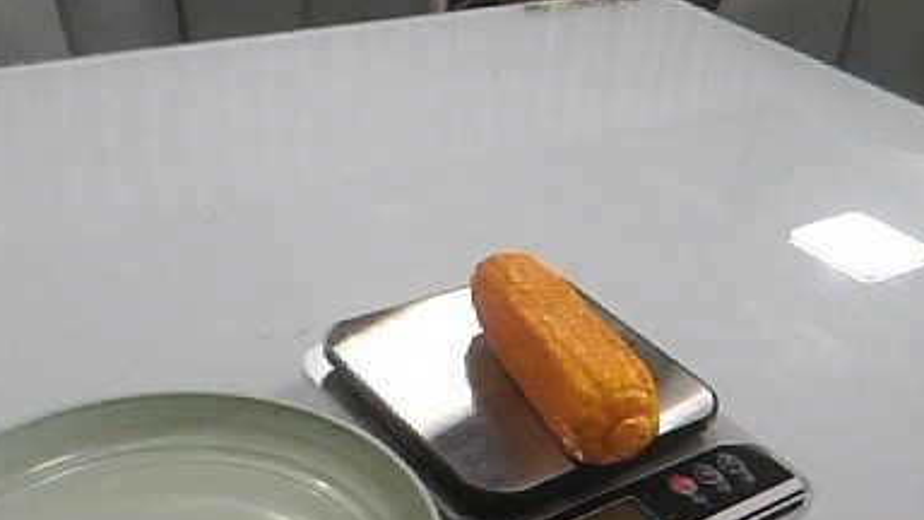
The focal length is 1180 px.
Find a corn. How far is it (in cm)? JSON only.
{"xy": [571, 364], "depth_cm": 46.6}
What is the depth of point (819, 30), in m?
1.131
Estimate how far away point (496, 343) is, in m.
0.515
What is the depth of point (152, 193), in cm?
70.9
